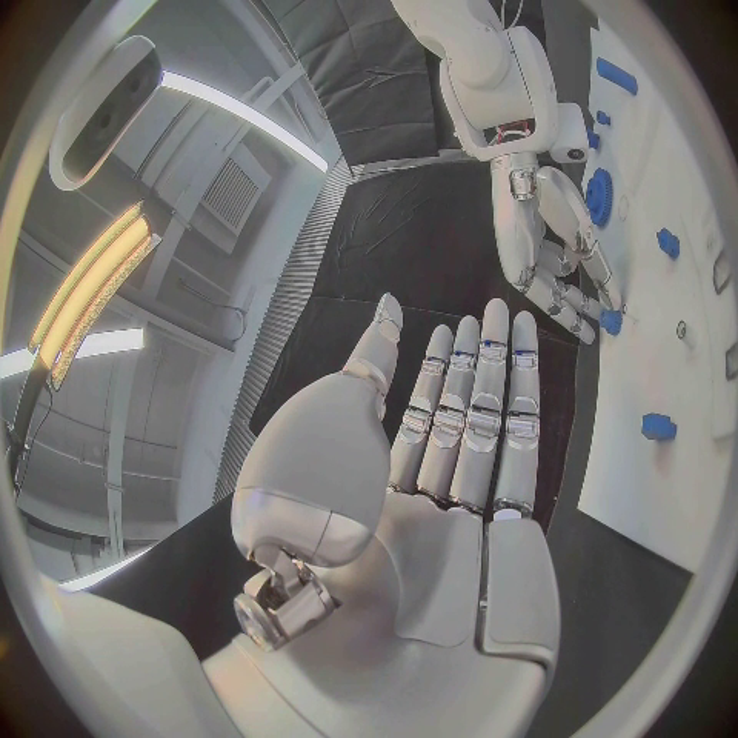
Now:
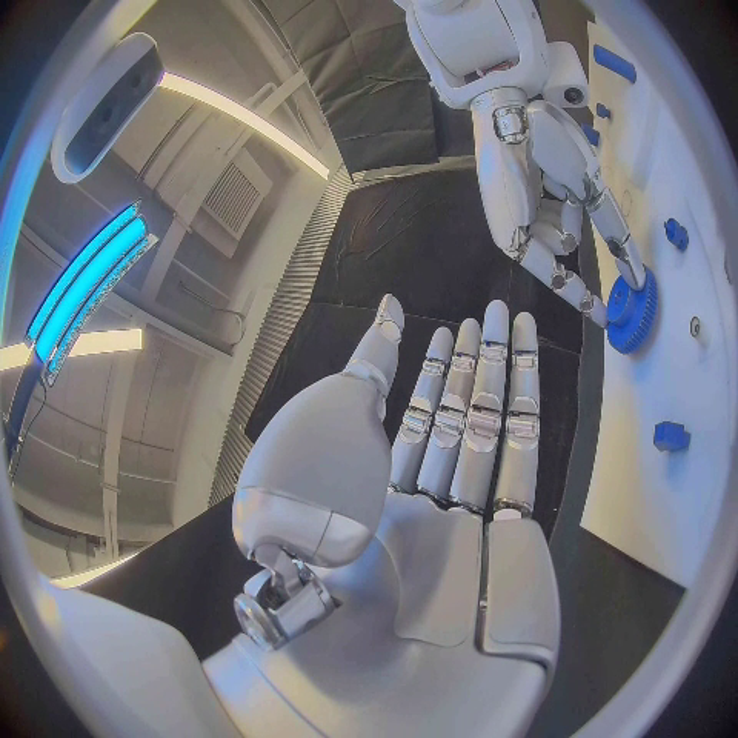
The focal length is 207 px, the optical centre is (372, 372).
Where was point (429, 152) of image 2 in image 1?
[429, 146]
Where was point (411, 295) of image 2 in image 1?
[411, 292]
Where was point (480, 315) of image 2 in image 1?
[479, 312]
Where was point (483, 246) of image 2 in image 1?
[483, 240]
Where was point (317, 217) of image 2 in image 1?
[316, 211]
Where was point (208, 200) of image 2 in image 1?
[206, 196]
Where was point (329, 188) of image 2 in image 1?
[328, 182]
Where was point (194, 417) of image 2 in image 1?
[197, 414]
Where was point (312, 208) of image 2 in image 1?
[312, 201]
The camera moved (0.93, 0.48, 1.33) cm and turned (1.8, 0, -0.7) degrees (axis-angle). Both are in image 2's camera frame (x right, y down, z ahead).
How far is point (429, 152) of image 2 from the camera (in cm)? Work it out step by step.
Same point in image 1: (429, 146)
Lens distortion: too large to triangulate
Estimated depth ≈ 87.6 cm
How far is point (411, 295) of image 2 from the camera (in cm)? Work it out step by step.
Same point in image 1: (411, 292)
Lens distortion: too large to triangulate
Estimated depth ≈ 80.5 cm
